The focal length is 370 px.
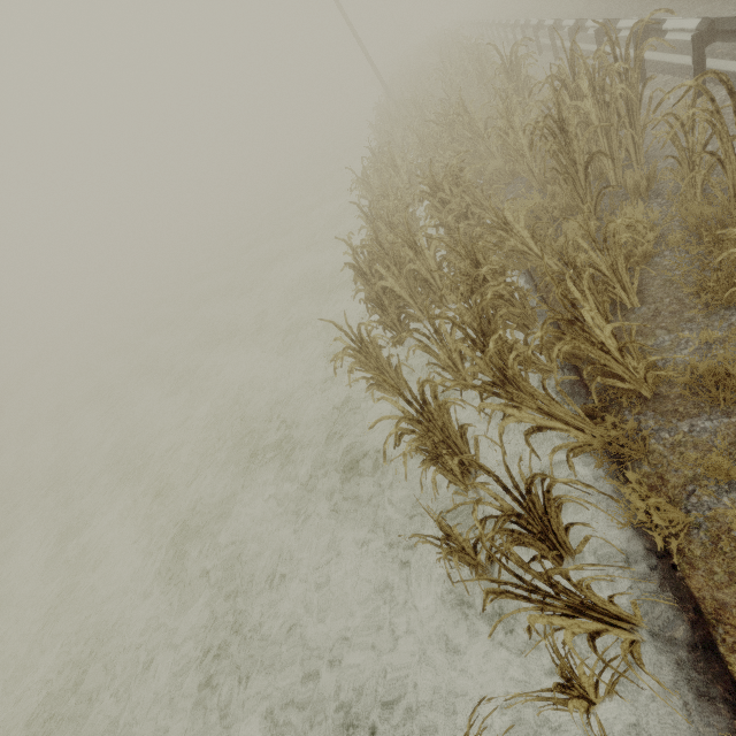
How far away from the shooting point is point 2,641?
8.12m

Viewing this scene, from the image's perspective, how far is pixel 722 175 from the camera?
14.9 ft

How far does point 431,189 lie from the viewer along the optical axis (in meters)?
6.27

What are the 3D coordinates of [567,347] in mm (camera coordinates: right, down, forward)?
(1532, -155, 2826)

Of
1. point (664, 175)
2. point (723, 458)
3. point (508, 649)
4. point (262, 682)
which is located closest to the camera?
point (723, 458)

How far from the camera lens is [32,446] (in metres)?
20.3

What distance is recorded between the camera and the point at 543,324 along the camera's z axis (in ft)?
8.87

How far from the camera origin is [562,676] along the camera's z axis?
1.90 m

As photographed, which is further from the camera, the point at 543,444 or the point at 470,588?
the point at 543,444

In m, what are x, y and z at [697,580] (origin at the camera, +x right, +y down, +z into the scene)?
(2.22, 1.43, 2.48)

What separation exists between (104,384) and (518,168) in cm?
2339

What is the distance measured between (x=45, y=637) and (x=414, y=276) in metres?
9.96

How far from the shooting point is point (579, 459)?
363 cm

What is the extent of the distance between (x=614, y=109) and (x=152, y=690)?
9.84 m

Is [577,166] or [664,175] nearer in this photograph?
[577,166]

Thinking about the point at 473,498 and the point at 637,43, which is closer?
the point at 473,498

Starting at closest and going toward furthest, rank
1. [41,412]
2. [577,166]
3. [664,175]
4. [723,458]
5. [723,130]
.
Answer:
[723,458] < [723,130] < [577,166] < [664,175] < [41,412]

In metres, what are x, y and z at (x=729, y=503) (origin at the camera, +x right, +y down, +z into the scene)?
(2.50, 0.93, 2.54)

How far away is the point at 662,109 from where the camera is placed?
6117mm

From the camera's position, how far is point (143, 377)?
17078 mm

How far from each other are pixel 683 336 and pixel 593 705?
3.08 metres
